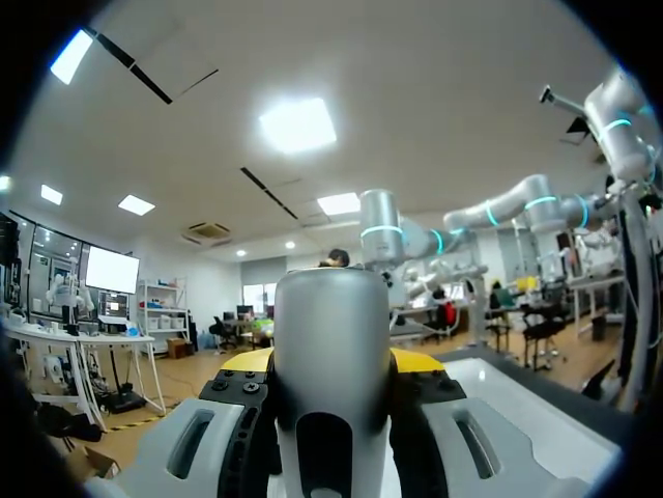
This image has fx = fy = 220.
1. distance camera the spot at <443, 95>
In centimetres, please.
About 142.9 centimetres.
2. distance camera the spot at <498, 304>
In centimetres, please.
Its depth is about 203.9 centimetres.
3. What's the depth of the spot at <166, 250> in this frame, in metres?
3.816 metres.
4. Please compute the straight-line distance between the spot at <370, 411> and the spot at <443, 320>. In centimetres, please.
Looks like 484.3 centimetres.
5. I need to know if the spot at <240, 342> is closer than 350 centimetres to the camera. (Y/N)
N
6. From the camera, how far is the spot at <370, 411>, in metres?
0.070 metres.
